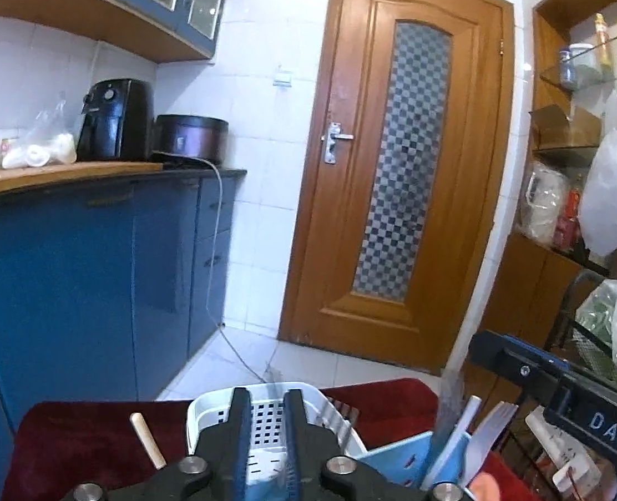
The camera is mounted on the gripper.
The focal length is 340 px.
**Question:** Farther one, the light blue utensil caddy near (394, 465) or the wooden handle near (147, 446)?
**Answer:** the light blue utensil caddy

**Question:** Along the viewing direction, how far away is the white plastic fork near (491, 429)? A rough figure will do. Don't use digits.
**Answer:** eighteen centimetres

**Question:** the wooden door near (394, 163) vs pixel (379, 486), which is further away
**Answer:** the wooden door near (394, 163)

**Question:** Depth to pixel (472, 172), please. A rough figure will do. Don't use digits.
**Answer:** one hundred thirty-seven centimetres

